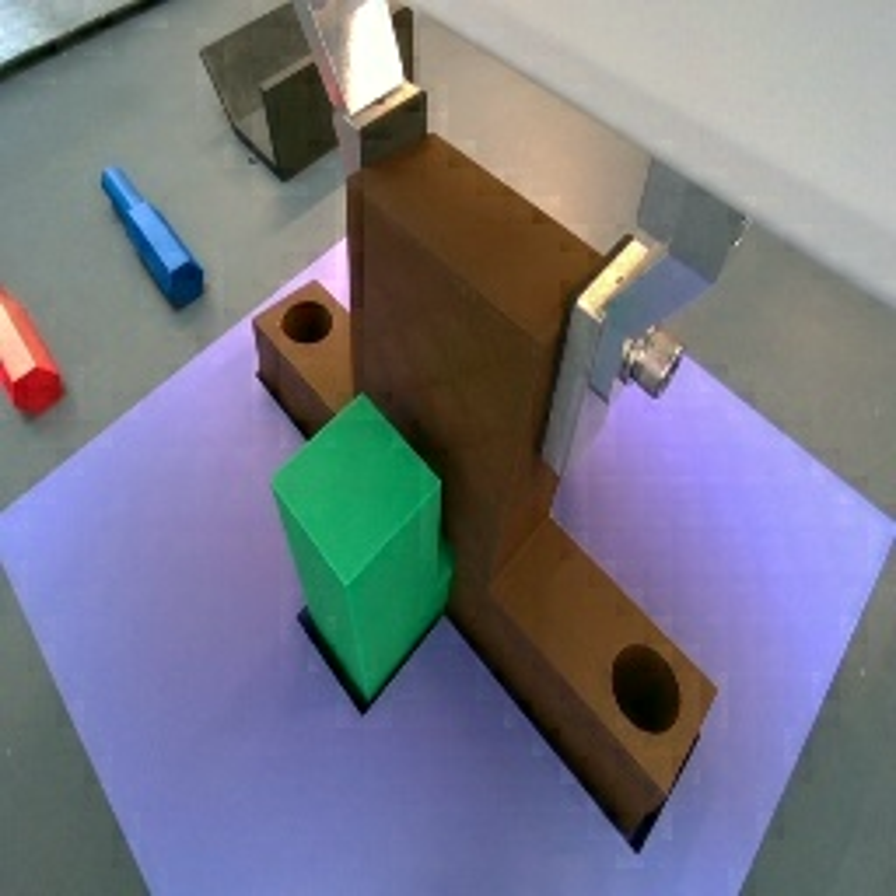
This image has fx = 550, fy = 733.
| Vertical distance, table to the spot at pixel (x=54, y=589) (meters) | 0.054 |
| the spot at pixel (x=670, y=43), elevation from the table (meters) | 0.192 |
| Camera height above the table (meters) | 0.223 |
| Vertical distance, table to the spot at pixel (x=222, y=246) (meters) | 0.000 |
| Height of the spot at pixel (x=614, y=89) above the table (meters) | 0.185 |
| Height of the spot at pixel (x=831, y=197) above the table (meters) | 0.188 |
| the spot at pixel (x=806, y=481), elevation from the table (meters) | 0.053 |
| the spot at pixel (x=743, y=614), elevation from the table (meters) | 0.053 |
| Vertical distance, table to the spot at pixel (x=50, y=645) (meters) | 0.054 |
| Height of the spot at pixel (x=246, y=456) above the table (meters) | 0.053 |
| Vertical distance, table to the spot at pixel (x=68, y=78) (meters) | 0.000 |
